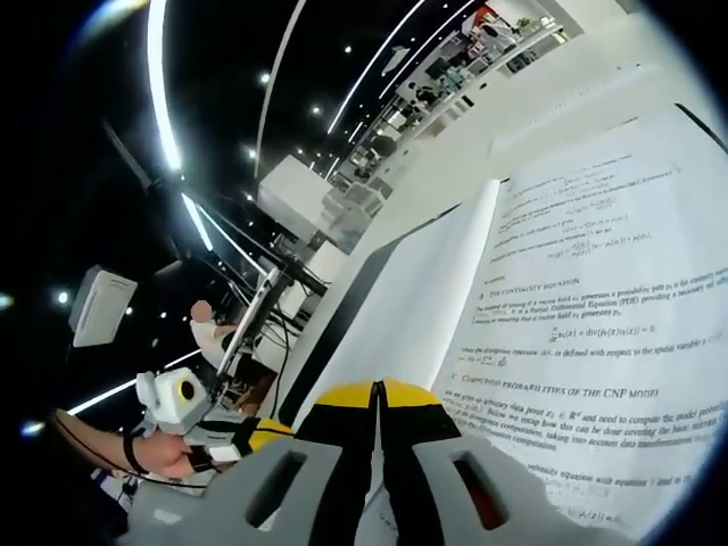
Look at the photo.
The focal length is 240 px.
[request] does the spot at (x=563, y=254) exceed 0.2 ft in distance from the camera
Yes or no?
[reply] Yes
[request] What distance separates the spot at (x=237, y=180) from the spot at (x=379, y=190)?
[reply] Around 8.8 ft
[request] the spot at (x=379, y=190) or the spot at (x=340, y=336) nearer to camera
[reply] The spot at (x=340, y=336)
